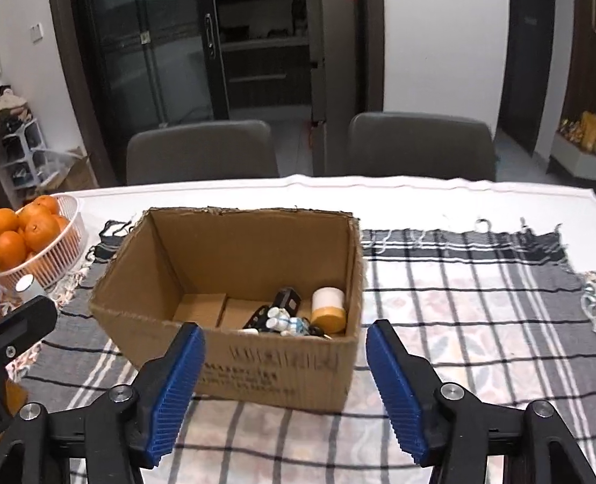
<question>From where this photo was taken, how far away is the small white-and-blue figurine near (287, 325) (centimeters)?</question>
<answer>34.9 centimeters.</answer>
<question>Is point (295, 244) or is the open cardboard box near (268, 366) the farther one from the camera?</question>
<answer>Point (295, 244).</answer>
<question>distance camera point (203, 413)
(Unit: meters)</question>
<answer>0.315 meters.</answer>
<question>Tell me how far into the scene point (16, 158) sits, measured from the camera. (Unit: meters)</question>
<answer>1.314 meters.</answer>
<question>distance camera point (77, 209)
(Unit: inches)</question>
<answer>20.4 inches.</answer>
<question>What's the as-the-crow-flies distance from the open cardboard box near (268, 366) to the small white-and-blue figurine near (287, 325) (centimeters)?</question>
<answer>10.1 centimeters.</answer>
